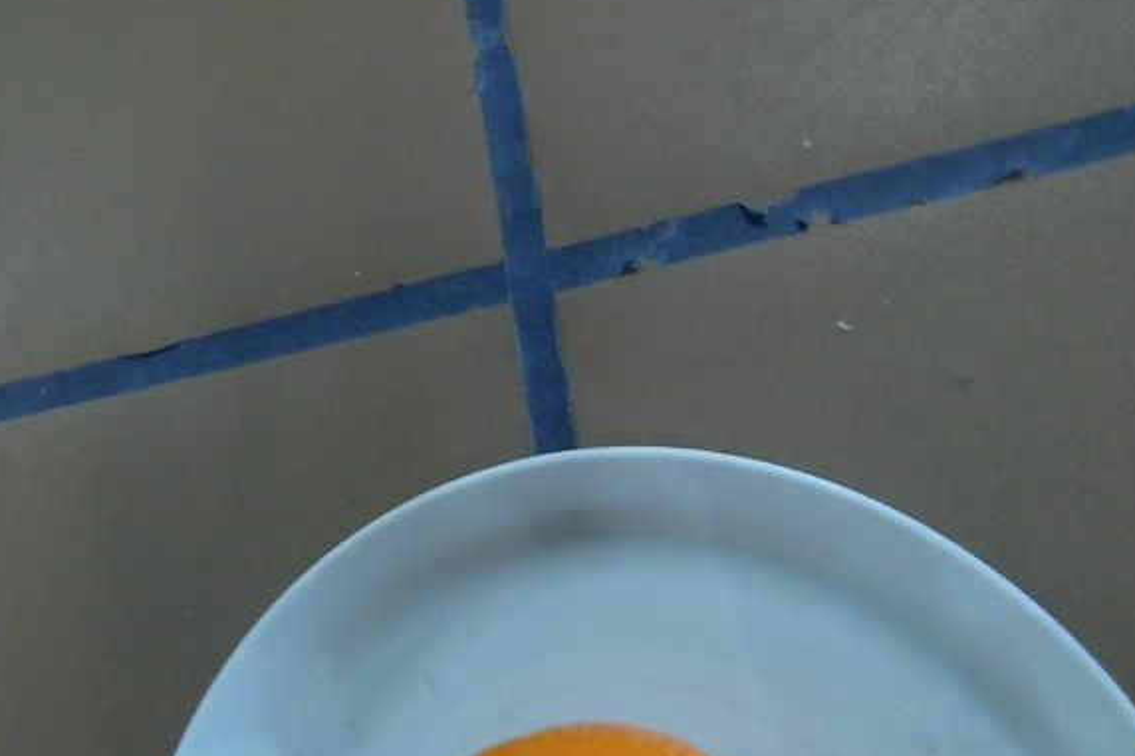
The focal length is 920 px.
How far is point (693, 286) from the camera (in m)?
0.19
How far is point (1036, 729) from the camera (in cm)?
15.0
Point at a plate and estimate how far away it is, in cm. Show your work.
Position in the image: (739, 606)
Opposite edges: (213, 685), (1114, 685)
Span in the image = 1114 - 213 = 901 px
Real span ≈ 15.8 cm
Depth = focal length · real span / span in the image = 920 · 15.8 / 901 = 16.1 cm
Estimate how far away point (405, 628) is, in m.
0.18
